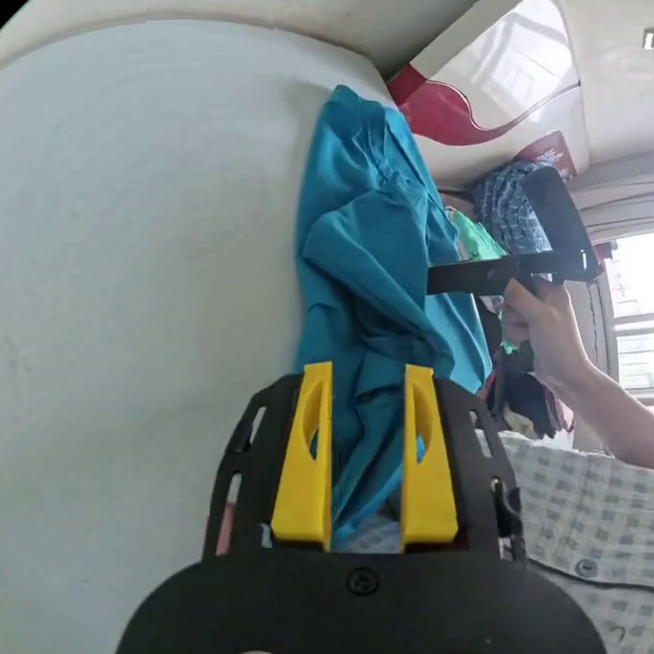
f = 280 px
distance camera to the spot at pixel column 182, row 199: 19.0 cm.
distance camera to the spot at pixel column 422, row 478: 6.5 cm.
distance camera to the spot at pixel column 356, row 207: 23.4 cm.
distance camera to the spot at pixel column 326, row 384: 10.6 cm.
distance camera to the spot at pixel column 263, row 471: 7.3 cm.
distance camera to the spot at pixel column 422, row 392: 9.6 cm.
